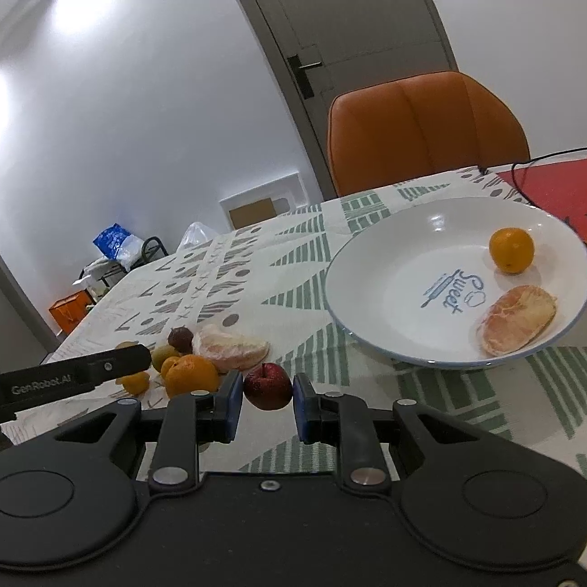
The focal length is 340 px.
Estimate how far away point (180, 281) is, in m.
0.472
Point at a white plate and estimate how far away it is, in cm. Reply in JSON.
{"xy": [412, 286], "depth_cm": 25.4}
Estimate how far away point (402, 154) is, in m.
0.646
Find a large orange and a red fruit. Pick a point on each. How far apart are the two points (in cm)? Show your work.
Large orange: at (510, 245), depth ≈ 19.6 cm
Red fruit: at (266, 386), depth ≈ 12.6 cm
Gap across the image ≈ 18.8 cm
Depth gap = 19.6 - 12.6 = 7.0 cm
Distance = √(gap across the image² + depth gap²) = √(18.8² + 7.0²) = 20.1 cm
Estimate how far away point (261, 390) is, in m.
0.126
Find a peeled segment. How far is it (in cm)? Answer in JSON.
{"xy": [522, 312], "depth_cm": 16.0}
